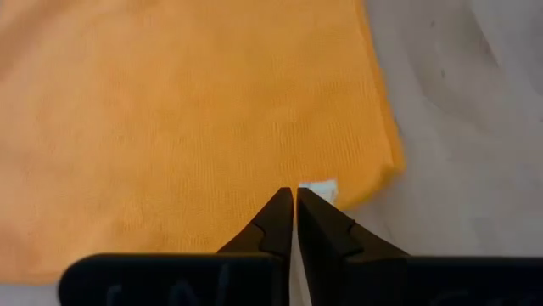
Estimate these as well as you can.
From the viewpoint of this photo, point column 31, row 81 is 211 mm away.
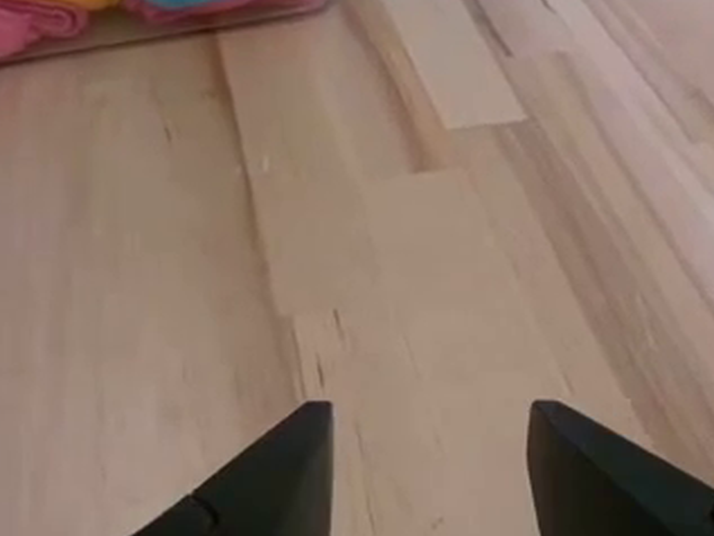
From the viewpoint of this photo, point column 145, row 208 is 303 mm away.
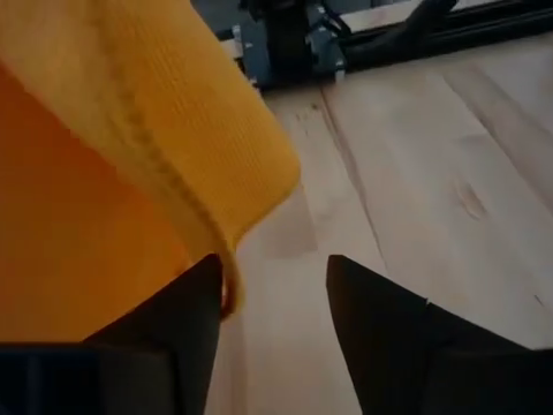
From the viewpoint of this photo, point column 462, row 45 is 482 mm away.
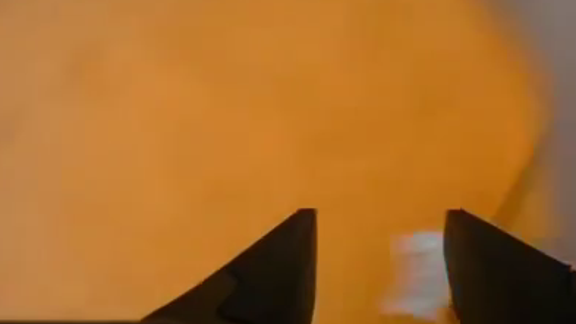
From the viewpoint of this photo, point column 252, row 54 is 194 mm away.
